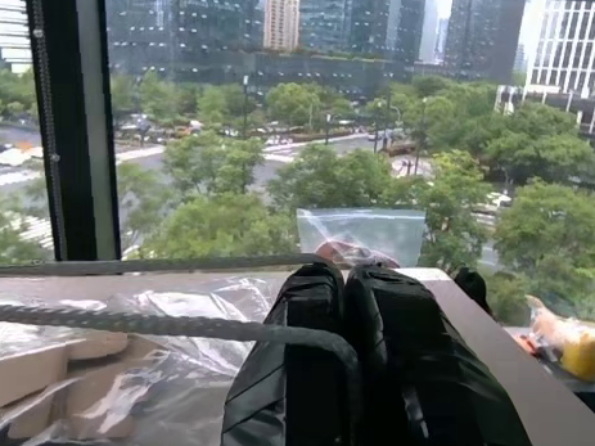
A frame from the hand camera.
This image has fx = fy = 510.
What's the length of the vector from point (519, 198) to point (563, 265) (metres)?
0.181 metres
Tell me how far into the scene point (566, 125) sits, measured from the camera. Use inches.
40.2 inches
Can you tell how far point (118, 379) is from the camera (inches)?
13.7 inches
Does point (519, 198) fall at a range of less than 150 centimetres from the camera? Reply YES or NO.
YES
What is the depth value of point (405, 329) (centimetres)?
6.8 centimetres
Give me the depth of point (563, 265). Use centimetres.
107.9 centimetres
